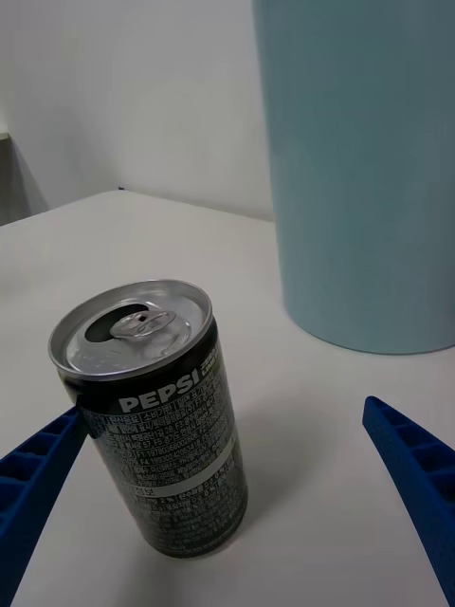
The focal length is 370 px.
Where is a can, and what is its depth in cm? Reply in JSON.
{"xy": [160, 418], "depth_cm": 11.1}
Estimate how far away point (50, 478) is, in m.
0.106
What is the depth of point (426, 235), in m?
0.191
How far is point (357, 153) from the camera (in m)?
0.181
